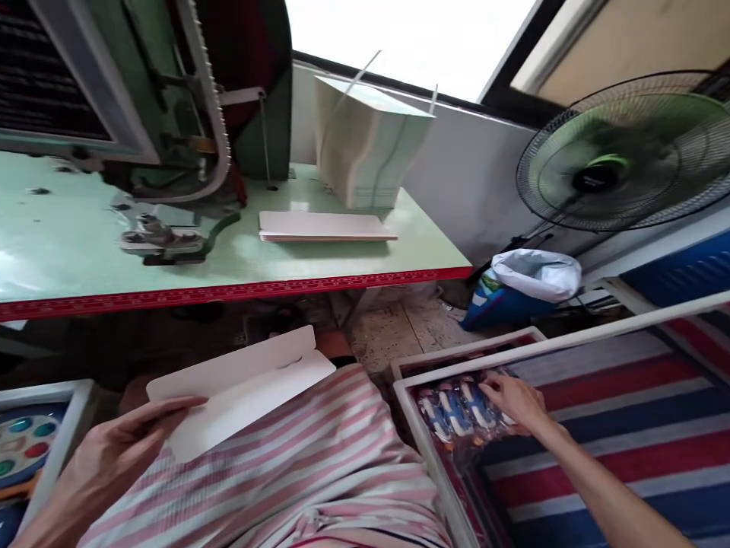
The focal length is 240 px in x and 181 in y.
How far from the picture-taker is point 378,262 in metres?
0.445

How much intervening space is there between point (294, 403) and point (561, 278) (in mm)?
1161

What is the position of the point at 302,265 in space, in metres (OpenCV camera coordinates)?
(-0.102, -0.018, 0.396)

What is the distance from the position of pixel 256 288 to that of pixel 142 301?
0.133 meters

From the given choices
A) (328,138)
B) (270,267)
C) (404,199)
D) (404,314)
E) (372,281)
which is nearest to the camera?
(270,267)

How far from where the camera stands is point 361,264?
432 millimetres

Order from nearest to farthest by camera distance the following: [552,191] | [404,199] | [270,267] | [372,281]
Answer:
[270,267], [372,281], [404,199], [552,191]

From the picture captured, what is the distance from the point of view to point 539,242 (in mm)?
1479

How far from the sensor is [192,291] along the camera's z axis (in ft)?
1.074

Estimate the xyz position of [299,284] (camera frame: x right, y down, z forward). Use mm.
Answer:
(-102, 22, 379)

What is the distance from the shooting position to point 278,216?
0.462m

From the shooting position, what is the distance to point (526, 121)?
86.8 centimetres

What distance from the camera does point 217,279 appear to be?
340 mm

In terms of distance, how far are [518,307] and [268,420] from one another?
3.982ft

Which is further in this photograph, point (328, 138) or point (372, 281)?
point (328, 138)

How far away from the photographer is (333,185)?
58.2 centimetres

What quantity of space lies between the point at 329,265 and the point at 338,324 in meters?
0.728

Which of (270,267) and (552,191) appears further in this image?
(552,191)

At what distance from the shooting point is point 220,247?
0.386 m

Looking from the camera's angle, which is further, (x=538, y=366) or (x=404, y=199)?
(x=538, y=366)

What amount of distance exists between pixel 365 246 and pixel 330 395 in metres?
0.393

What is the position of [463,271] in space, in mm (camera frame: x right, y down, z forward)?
(211, -8, 504)

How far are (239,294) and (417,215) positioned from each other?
46.5cm
